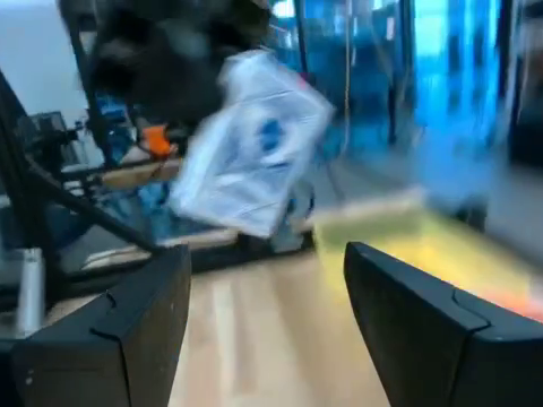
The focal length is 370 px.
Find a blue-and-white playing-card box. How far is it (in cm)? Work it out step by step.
Pixel: (256, 140)
Opposite edges: (219, 225), (287, 69)
Size in pixels = √((287 − 219)² + (225 − 69)²) = 170 px
Physical size ≈ 9.6 cm
Depth = focal length × physical size ÷ size in pixels = 370 × 9.6 ÷ 170 = 20.9 cm
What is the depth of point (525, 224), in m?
2.31
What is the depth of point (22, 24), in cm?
311.4
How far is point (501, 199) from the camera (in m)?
2.68
